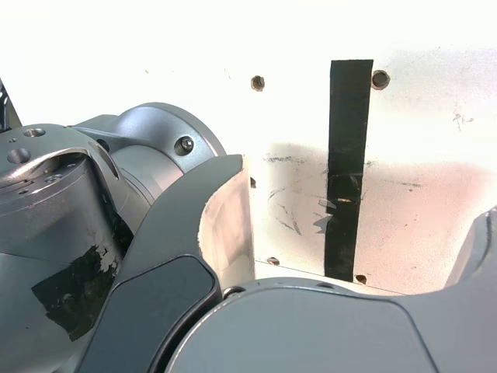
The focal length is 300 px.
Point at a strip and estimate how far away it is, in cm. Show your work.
Position in the image: (348, 168)
Edge pixels: (327, 167), (363, 170)
Size in pixels = sqrt((363 - 327)^2 + (170 - 167)^2) = 36 px
True size: about 2.1 cm
Distance = focal length * true size / size in pixels = 300 * 2.1 / 36 = 17.5 cm
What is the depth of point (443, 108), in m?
0.147
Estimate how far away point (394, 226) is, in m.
0.187
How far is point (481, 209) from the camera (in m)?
0.162
